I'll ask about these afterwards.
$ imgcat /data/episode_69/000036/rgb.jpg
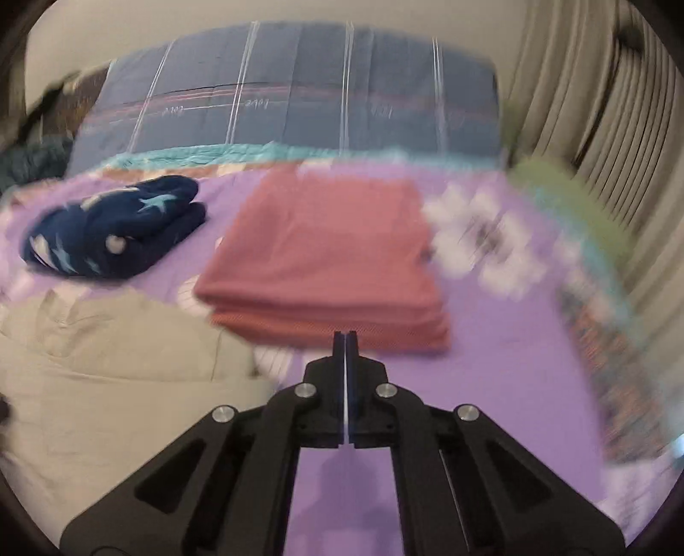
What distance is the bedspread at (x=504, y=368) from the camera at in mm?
196
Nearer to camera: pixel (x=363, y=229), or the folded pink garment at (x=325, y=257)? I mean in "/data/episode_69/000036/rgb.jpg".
folded pink garment at (x=325, y=257)
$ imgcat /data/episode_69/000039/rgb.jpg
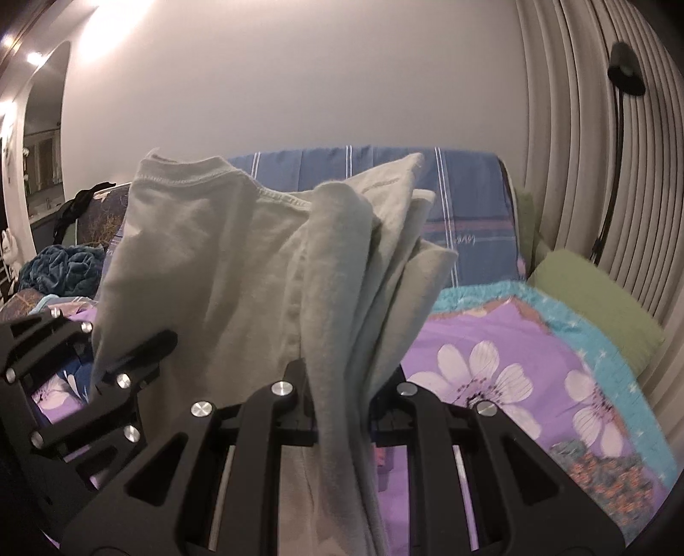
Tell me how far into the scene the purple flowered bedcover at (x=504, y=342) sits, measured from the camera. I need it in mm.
423
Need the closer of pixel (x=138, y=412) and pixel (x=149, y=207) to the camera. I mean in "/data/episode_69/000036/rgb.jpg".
pixel (x=138, y=412)
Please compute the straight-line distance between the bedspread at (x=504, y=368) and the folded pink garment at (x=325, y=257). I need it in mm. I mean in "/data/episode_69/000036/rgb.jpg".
194
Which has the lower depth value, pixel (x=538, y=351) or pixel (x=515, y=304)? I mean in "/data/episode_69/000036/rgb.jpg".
pixel (x=538, y=351)
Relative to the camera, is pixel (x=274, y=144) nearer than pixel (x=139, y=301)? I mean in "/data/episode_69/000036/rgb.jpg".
No
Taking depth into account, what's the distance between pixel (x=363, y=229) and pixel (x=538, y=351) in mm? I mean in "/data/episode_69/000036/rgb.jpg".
236
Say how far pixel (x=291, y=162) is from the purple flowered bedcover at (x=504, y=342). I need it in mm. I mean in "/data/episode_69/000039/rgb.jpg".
763
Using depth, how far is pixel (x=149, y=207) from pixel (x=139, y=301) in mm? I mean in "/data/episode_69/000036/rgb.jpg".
126
